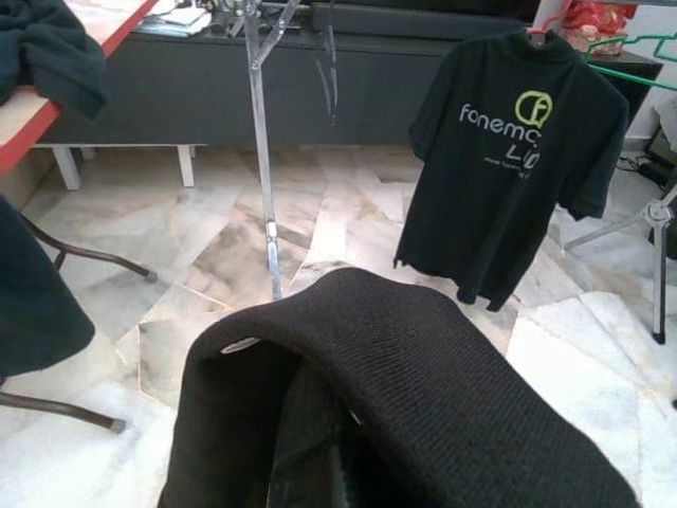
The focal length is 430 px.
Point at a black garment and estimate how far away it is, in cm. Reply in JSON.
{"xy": [518, 129], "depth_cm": 86.9}
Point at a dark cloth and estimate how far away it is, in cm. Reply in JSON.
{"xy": [463, 436], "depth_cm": 6.3}
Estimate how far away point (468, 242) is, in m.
1.068
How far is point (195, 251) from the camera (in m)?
1.401
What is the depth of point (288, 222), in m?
1.582
